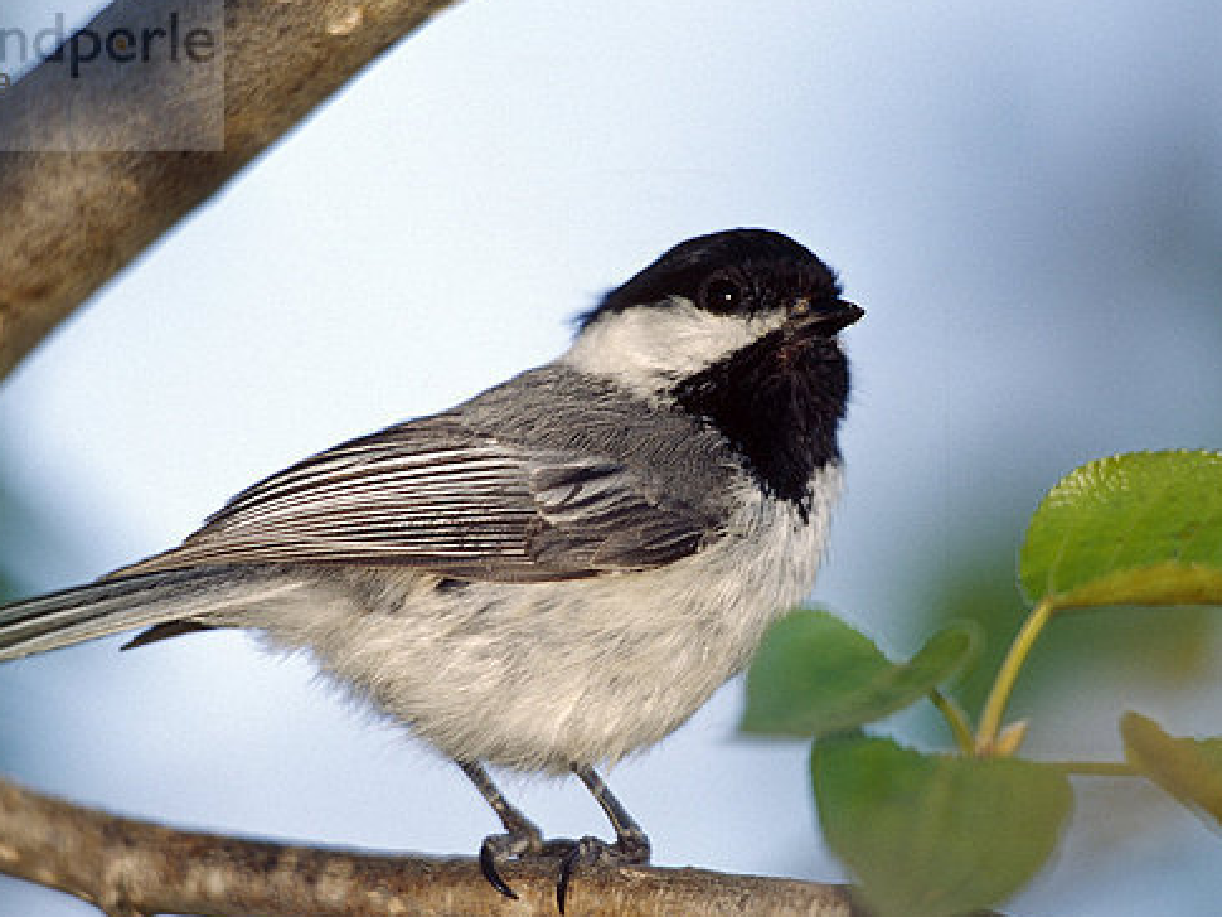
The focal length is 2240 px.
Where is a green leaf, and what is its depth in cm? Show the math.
Position in the image: (936, 827)
Endpoints: (820, 812), (1054, 842)
Size in the image = sqrt((1054 - 820)^2 + (842 - 812)^2) = 236 px
Real size: about 2.3 cm
Distance = focal length * real size / size in the image = 2240 * 2.3 / 236 = 21.8 cm
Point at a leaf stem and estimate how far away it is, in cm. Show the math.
Position in the image: (1009, 676)
Endpoints: (976, 751), (1046, 598)
Size in the image = sqrt((1046 - 976)^2 + (751 - 598)^2) = 168 px
Real size: about 1.9 cm
Distance = focal length * real size / size in the image = 2240 * 1.9 / 168 = 25.3 cm
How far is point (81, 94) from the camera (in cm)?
29.0
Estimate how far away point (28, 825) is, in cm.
35.1
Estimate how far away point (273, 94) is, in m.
0.30
